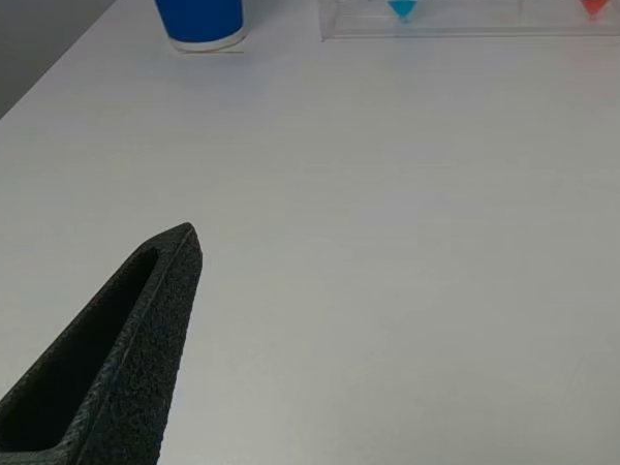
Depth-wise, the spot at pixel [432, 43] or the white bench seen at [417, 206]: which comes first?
the white bench seen at [417, 206]
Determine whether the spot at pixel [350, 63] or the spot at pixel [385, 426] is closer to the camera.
the spot at pixel [385, 426]
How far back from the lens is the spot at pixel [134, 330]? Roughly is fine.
about 10 cm
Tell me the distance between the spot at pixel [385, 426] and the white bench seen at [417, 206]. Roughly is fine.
about 14 cm
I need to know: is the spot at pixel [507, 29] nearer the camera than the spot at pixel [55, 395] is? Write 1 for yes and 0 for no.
0
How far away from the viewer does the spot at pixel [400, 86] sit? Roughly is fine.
about 46 cm
